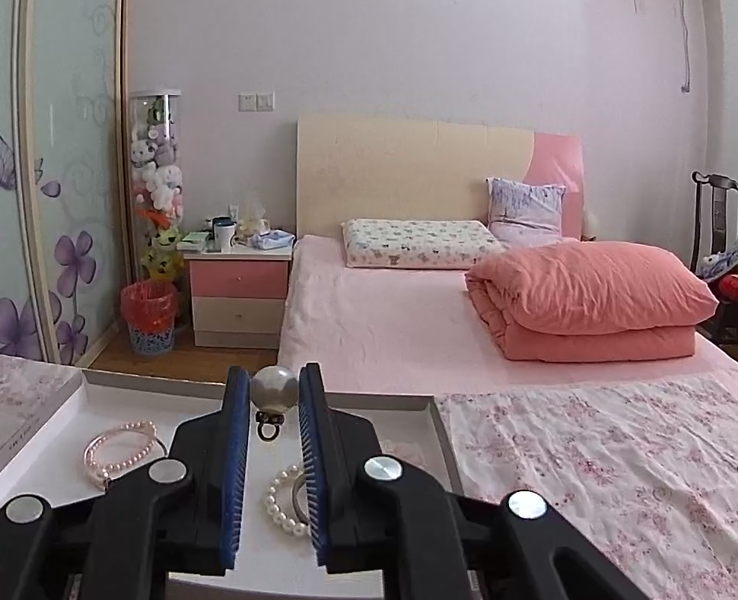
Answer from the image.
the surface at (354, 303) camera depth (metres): 1.50
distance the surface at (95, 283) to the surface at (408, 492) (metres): 2.14
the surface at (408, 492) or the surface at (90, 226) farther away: surface at (90, 226)
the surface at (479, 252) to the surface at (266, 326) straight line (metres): 0.96
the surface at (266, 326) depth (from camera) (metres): 2.03
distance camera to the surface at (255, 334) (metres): 2.04
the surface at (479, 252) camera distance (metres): 1.84
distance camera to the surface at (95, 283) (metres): 1.84
